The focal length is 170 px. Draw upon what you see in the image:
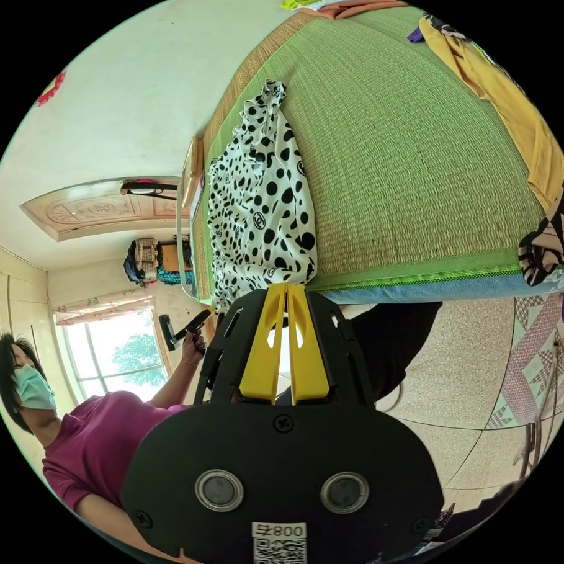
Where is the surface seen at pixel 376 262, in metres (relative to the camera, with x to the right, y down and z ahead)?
(0.100, -0.021, 0.165)

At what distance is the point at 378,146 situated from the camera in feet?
0.465

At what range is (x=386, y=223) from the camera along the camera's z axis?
15.2 cm

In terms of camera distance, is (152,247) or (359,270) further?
(152,247)

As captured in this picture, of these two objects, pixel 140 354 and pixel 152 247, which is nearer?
pixel 152 247

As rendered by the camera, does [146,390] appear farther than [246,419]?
Yes

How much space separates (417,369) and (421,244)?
67.7 centimetres

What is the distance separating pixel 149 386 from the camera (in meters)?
2.306

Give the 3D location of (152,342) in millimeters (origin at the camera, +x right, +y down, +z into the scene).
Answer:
(-2342, 1069, 2474)

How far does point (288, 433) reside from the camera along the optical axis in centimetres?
3.9

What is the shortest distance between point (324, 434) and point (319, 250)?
0.697ft

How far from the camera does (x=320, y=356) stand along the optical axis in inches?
2.78

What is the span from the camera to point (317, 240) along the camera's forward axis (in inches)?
9.01

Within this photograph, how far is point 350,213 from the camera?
0.186m

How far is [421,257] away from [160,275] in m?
2.670

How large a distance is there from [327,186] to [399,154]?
0.103m

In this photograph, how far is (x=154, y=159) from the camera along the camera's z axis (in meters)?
0.776

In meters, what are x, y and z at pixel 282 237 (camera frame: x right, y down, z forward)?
(0.001, -0.066, 0.252)

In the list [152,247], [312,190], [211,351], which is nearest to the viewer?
[211,351]

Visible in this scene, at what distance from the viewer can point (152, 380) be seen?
7.771 ft

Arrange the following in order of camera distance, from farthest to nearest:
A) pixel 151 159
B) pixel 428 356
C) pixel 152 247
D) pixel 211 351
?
pixel 152 247 > pixel 151 159 > pixel 428 356 > pixel 211 351

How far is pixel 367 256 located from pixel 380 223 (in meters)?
0.039
